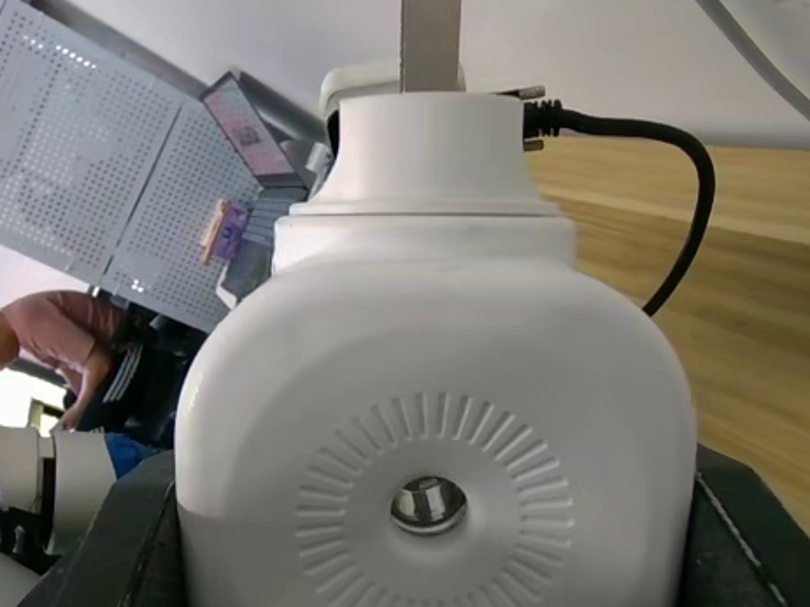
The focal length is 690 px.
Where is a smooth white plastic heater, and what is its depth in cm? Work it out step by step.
Location: (435, 432)
Edges: (179, 418), (693, 418)
Apparent size = 693 - 179 = 514 px
True size ≈ 5.5 cm
Depth = focal length × true size / apparent size = 690 × 5.5 / 514 = 7.4 cm
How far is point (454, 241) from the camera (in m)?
0.072
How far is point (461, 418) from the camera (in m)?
0.071
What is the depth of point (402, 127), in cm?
7.4
